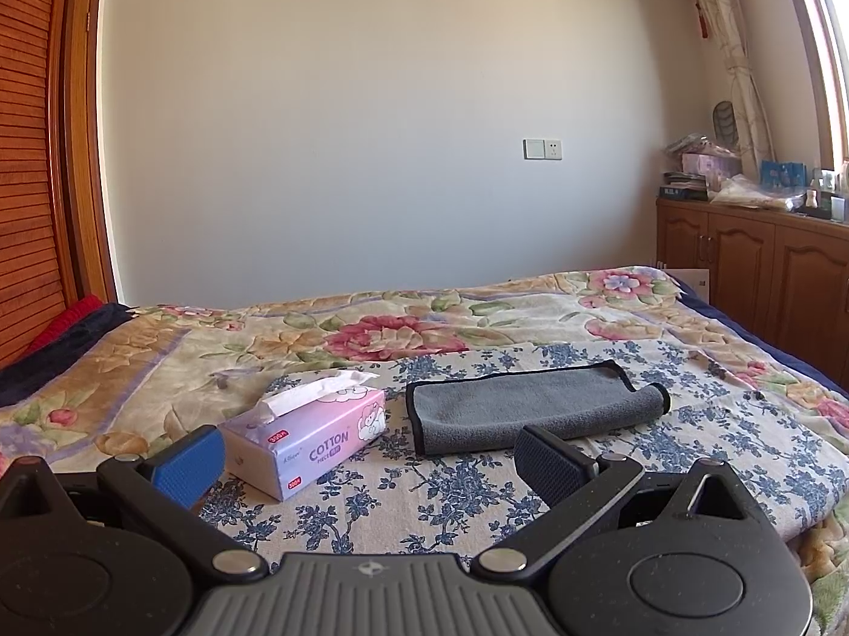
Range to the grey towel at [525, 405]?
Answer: 46.1 centimeters
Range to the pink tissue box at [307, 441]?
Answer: 35.9 centimeters
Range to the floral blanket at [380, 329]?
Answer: 85.0 centimeters
